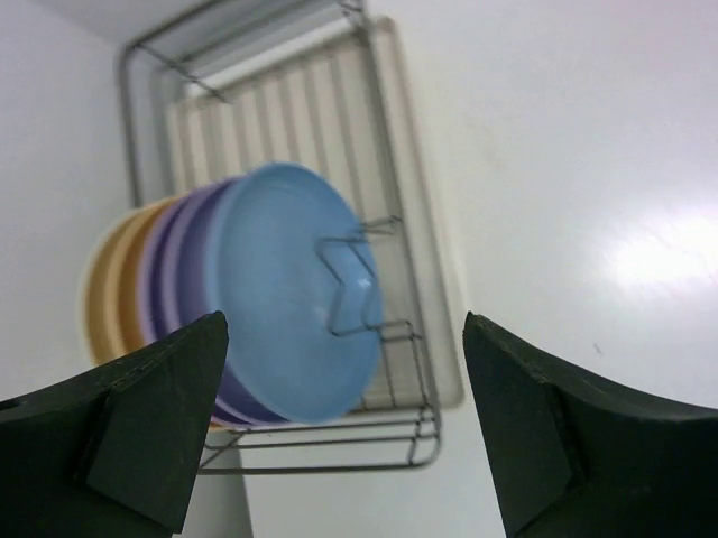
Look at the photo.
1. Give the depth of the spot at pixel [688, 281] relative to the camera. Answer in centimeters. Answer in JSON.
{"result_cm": 36.1}
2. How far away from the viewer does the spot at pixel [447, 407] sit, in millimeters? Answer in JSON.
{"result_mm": 430}
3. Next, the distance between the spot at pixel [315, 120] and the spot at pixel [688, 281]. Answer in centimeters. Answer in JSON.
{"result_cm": 38.4}
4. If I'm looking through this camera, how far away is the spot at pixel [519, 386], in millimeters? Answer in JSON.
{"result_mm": 96}
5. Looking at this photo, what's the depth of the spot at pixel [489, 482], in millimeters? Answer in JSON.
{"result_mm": 416}
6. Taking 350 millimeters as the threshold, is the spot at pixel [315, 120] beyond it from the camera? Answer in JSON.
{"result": true}
